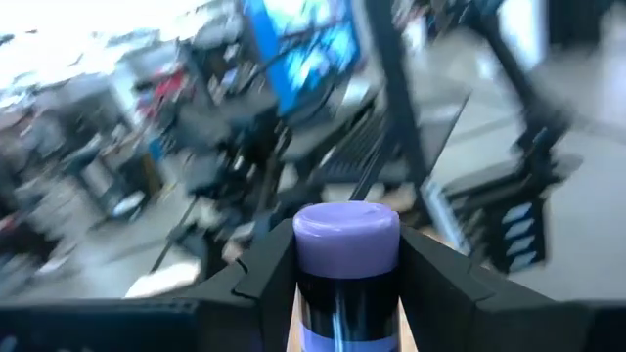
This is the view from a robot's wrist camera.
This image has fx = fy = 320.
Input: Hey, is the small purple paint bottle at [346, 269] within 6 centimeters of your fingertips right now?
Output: yep
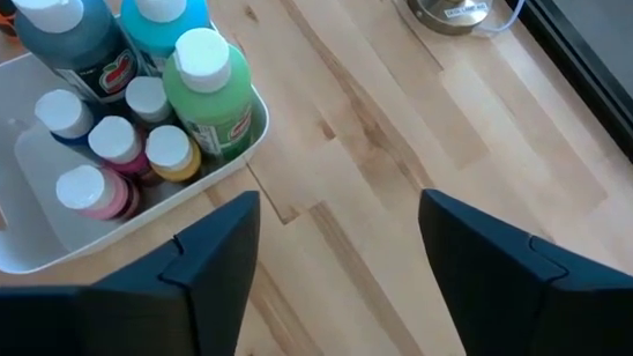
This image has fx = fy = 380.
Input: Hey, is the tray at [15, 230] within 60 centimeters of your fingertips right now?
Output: yep
